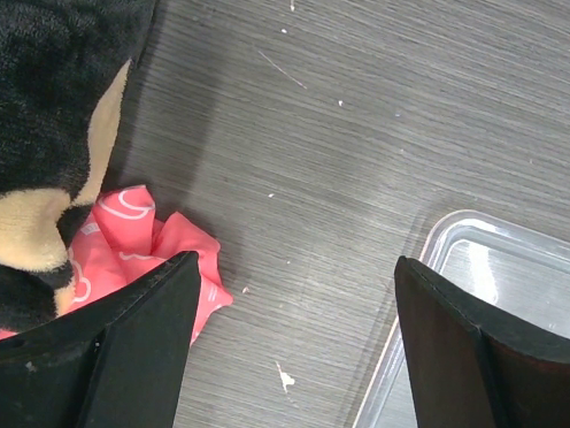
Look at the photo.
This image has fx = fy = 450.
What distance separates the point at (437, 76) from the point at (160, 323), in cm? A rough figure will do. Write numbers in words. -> twenty-four centimetres
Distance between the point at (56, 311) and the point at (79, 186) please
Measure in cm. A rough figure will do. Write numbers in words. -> seven centimetres
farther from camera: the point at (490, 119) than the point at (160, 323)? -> yes
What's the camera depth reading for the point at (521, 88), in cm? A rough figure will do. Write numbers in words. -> twenty-eight centimetres
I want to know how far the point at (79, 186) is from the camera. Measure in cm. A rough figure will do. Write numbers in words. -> twenty-one centimetres
